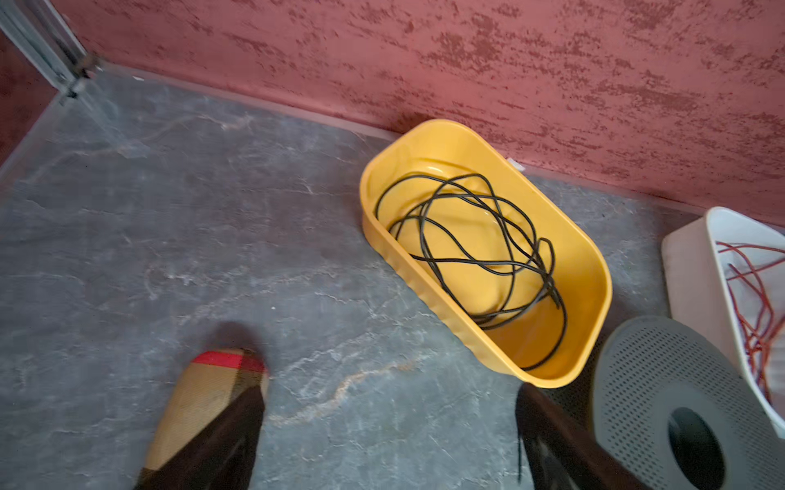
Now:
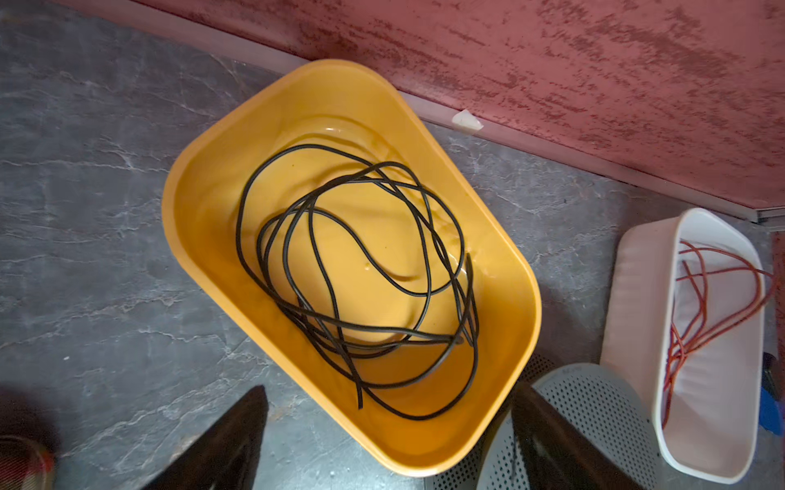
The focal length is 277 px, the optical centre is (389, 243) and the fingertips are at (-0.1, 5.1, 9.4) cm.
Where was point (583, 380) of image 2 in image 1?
[662, 329]
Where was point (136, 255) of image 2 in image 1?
[314, 244]
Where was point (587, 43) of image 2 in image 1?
[593, 98]
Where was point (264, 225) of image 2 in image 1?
[391, 225]
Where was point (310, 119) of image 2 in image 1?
[417, 161]
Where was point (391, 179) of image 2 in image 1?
[475, 194]
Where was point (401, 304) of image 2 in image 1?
[492, 284]
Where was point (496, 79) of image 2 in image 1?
[532, 131]
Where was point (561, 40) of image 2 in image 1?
[576, 99]
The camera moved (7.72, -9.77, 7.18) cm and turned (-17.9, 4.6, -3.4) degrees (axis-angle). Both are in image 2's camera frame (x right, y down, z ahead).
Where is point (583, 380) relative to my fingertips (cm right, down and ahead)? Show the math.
In image 1: (662, 329)
Lens distortion: small
Corrected for the turn = (662, 329) rotated by (17.9, -4.6, 3.4) degrees = (607, 251)
Shift in y = 251 - 380 = -129 px
Pixels from centre = 251 - 243 = 8 px
Depth = (focal length * move down - pixels from centre * move ahead) / shift = (277 * (-9.77) - 8 * 7.18) / (-129) = (-2706.29 - 57.44) / (-129) = -2763.73 / (-129) = 21.4 cm
Right of the camera: about 15.0 cm
Down from the camera: about 10.0 cm
From the fingertips = (right, down, depth) - fingertips = (15.0, 10.0, 21.4) - (-0.1, 5.1, 9.4) = (15.1, 4.9, 12.0) cm
Would closing now pinch that exact spot? no
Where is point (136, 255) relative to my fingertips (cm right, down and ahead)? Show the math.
In image 1: (314, 244)
Lens distortion: small
Corrected for the turn = (314, 244) rotated by (17.9, -4.6, 3.4) degrees = (287, 148)
Shift in x = 287 - 136 = 151 px
Pixels from centre = 287 - 389 = -102 px
Depth = (focal length * move right - pixels from centre * move ahead) / shift = (277 * 7.72 - (-102) * 7.18) / 151 = (2138.44 - (-732.36)) / 151 = 2870.8 / 151 = 19.0 cm
Right of the camera = (x - centre x) * depth / focal length = (136 - 389) * 19.0 / 277 = -17.4 cm
Down from the camera = (y - centre y) * depth / focal length = (255 - 243) * 19.0 / 277 = 0.8 cm
From the fingertips = (right, down, depth) - fingertips = (-17.4, 0.8, 19.0) - (-0.1, 5.1, 9.4) = (-17.3, -4.3, 9.6) cm
Would closing now pinch that exact spot? no
